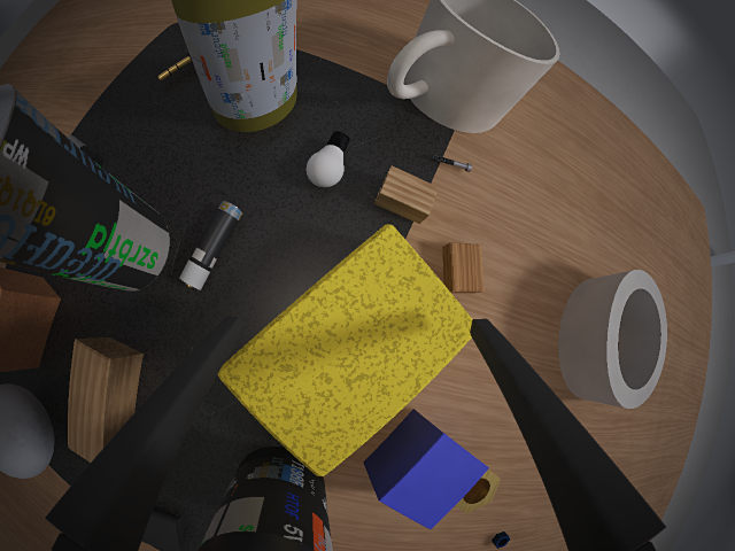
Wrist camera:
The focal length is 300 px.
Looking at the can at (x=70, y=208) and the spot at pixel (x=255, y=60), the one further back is the spot at pixel (x=255, y=60).
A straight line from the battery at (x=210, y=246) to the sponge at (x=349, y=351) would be 93 millimetres long.
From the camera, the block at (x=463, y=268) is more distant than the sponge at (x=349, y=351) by 46 millimetres.
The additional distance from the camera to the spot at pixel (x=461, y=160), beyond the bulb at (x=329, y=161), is 44 millimetres.
